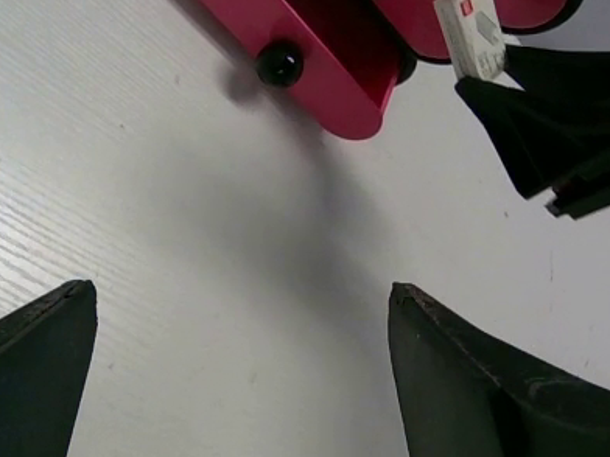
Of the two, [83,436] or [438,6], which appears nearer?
[83,436]

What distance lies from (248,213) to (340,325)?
0.368ft

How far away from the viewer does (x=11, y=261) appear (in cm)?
28.6

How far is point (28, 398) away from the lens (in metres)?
0.105

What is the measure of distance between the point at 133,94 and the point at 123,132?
0.082 feet

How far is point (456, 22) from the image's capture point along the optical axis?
13.57 inches

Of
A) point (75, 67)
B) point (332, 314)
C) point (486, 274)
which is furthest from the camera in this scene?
point (486, 274)

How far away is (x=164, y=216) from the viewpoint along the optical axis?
0.351 meters

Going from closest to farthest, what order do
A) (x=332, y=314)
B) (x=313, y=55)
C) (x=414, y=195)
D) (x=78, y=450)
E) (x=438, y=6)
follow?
(x=78, y=450)
(x=438, y=6)
(x=313, y=55)
(x=332, y=314)
(x=414, y=195)

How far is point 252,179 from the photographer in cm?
40.4

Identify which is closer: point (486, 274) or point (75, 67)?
point (75, 67)

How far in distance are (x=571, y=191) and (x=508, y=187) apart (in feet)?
1.081

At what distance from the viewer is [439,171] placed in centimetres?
56.8

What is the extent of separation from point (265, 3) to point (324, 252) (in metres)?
0.175

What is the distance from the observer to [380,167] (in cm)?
50.6

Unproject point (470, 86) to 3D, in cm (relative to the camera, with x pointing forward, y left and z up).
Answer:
(35.8, -9.5, 8.2)

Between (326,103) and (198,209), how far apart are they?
0.394ft

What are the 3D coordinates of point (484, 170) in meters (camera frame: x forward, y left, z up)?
(0.629, -0.180, 0.059)

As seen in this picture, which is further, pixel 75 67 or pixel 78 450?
pixel 75 67

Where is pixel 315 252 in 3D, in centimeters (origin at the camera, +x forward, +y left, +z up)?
(43.7, -0.7, -1.7)

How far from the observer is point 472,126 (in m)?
0.623

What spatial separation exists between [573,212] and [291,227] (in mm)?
175

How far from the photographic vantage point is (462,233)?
583 mm
